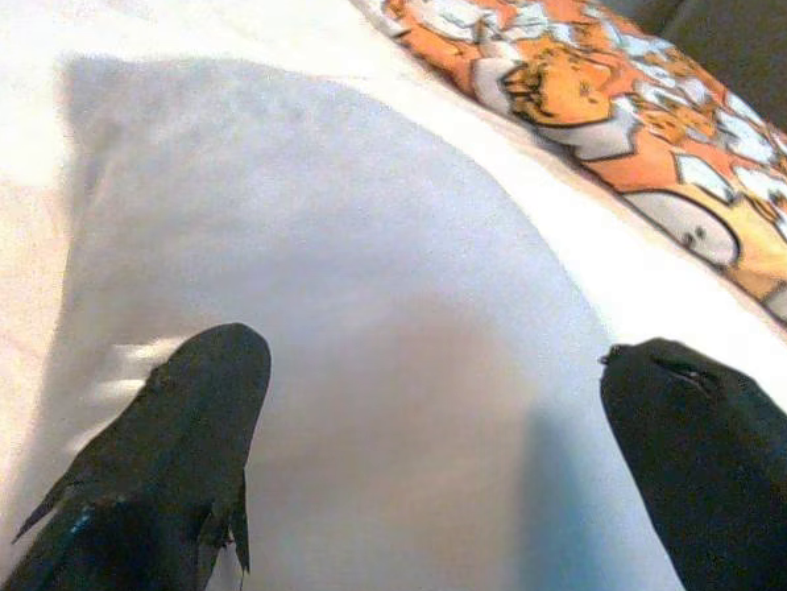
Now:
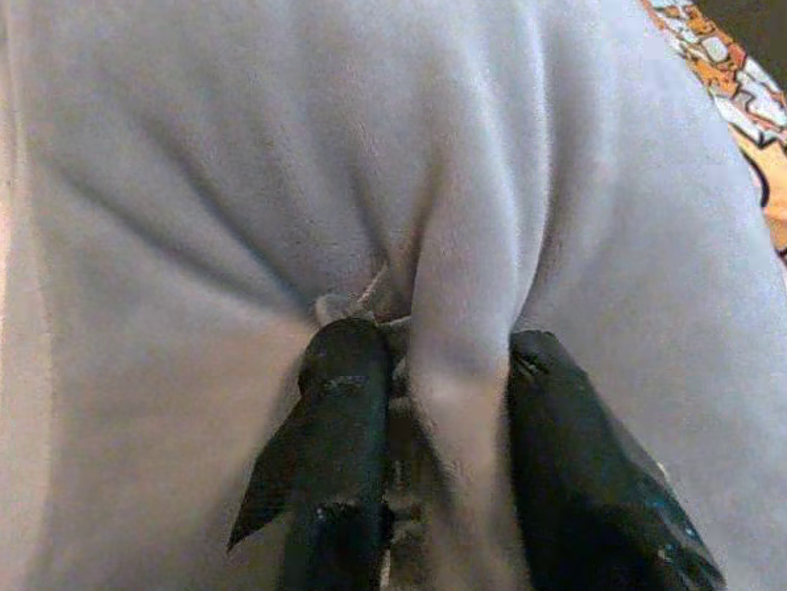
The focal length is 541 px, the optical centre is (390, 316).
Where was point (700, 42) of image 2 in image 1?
[682, 88]
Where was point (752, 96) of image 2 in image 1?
[732, 135]
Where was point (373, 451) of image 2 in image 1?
on the gripper
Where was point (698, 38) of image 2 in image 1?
[679, 85]
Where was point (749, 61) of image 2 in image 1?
[733, 100]
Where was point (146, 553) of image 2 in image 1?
out of view
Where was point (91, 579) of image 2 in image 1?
out of view
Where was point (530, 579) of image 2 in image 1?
on the gripper
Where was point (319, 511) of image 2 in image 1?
on the gripper
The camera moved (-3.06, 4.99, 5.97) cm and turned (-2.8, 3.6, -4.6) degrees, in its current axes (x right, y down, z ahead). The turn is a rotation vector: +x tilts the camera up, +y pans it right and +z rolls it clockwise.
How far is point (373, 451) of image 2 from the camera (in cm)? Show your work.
Match in image 1: it moves with the camera, so can't triangulate
Estimated depth ≈ 6.7 cm
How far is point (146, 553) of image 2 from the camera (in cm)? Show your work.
Match in image 1: out of view, so can't triangulate
Estimated depth ≈ 8.7 cm
